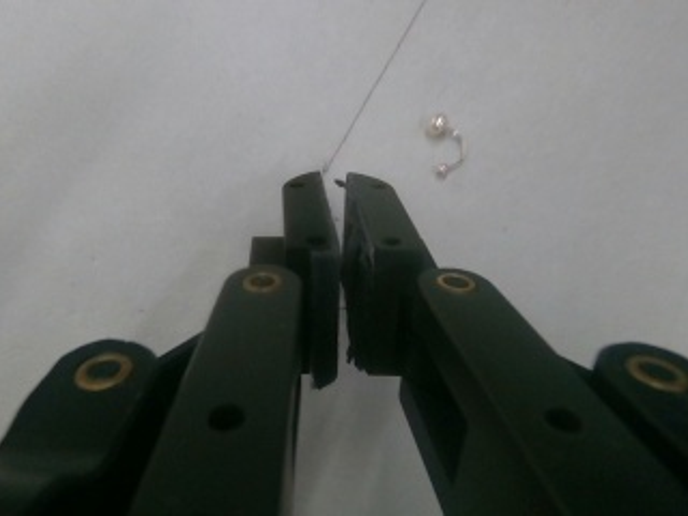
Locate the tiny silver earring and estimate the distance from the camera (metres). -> [439, 125], 0.121 m
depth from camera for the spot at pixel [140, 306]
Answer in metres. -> 0.102
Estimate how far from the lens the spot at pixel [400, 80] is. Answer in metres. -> 0.124
